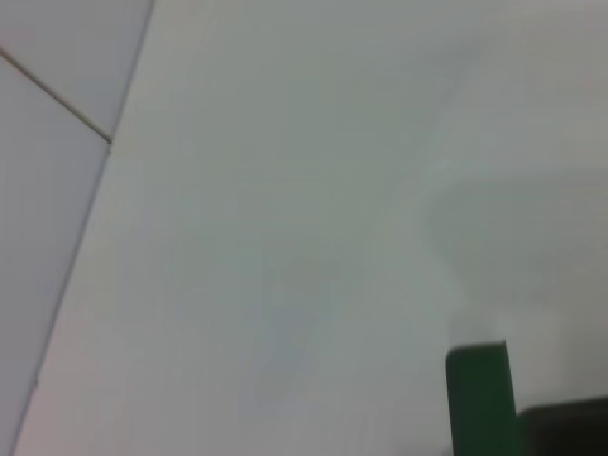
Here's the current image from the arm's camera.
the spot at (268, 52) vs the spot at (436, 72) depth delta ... 64 mm
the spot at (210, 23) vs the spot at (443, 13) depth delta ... 85 mm
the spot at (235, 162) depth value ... 411 mm
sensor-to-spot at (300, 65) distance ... 422 mm
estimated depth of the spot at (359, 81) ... 396 mm
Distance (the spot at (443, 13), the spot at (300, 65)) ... 81 mm
